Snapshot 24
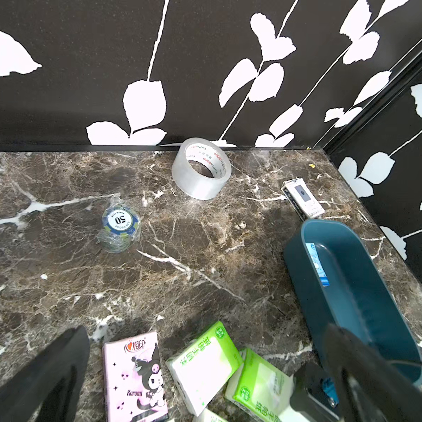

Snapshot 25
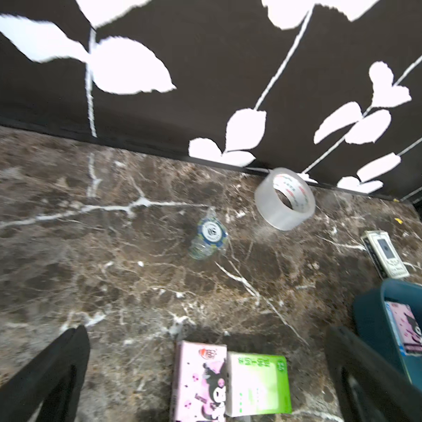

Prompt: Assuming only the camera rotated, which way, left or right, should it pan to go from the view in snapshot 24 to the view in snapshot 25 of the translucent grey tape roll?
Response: left

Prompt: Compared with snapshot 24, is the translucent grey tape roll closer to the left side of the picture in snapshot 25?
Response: no

